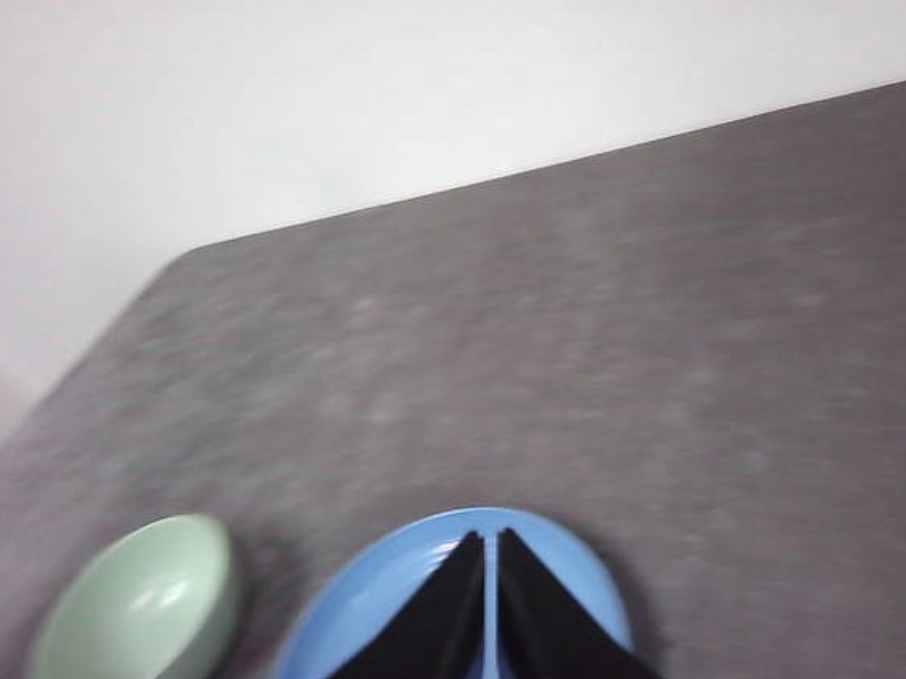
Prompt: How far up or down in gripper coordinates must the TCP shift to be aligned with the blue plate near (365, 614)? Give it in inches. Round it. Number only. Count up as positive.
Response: -8

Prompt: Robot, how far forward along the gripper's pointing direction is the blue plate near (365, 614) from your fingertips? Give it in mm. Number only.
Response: 243

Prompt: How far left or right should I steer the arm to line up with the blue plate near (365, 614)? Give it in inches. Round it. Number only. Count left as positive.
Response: +3

